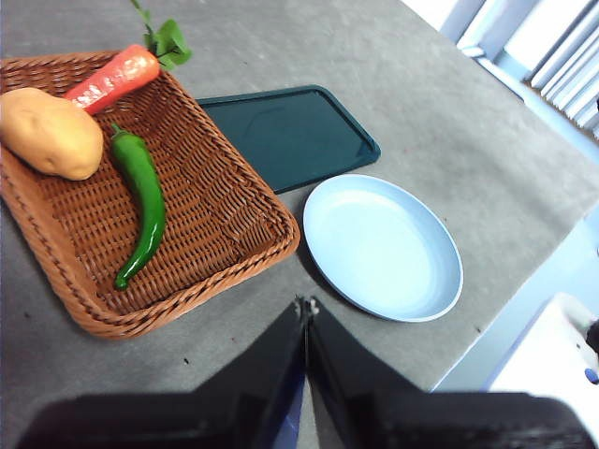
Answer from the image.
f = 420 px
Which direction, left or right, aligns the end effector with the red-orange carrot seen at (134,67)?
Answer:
Left
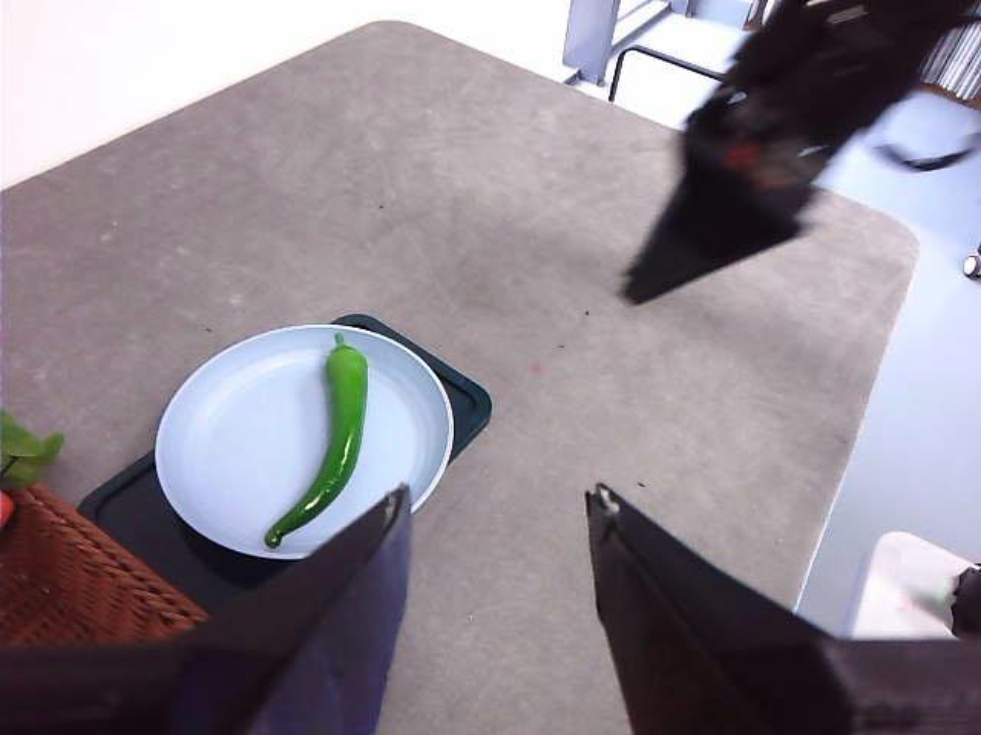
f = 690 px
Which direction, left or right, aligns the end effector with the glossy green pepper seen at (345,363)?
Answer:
Left
